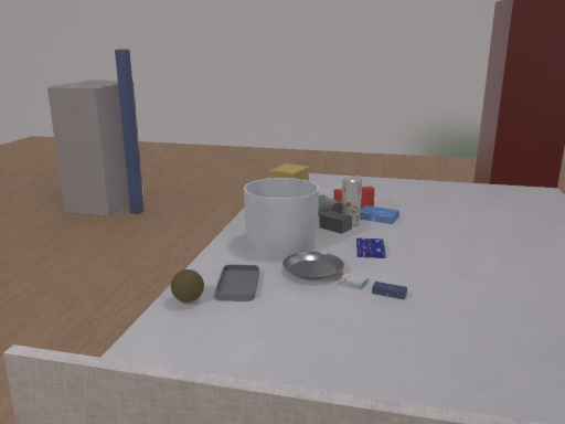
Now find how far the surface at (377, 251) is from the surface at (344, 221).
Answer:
about 17.2 cm
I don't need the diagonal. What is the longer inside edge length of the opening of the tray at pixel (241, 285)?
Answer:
about 13.8 cm
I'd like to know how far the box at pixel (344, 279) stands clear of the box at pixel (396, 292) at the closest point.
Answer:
about 2.4 cm
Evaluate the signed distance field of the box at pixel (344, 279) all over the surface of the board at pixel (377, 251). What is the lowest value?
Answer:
about 11.7 cm
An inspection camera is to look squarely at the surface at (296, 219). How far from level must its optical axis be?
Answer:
about 2 degrees
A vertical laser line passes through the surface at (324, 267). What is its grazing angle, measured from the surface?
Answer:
about 89 degrees
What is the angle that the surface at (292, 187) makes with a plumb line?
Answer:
about 0 degrees
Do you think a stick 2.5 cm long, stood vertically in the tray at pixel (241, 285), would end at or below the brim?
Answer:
nope
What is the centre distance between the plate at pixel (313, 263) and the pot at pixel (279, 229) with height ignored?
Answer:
about 16.6 cm
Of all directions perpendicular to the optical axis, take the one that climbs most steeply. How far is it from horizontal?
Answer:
about 71 degrees
